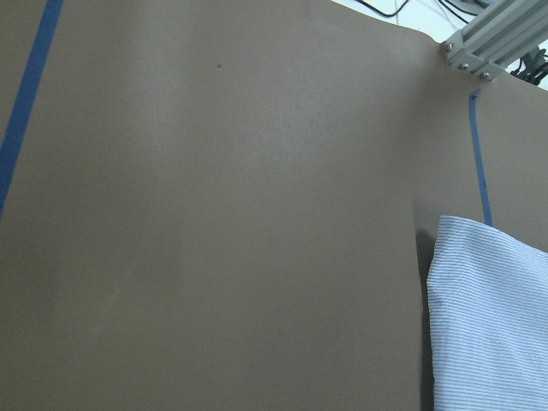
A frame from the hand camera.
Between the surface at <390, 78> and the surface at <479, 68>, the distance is 122 mm.
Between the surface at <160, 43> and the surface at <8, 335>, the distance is 217 mm.
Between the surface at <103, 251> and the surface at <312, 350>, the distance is 151 mm.
